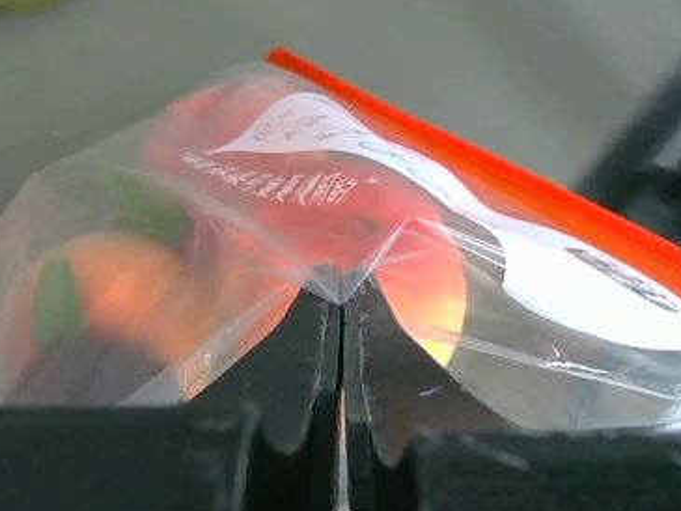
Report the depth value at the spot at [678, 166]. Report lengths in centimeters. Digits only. 54.8
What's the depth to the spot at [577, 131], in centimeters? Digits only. 51.6
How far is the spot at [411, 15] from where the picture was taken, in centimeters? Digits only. 47.3
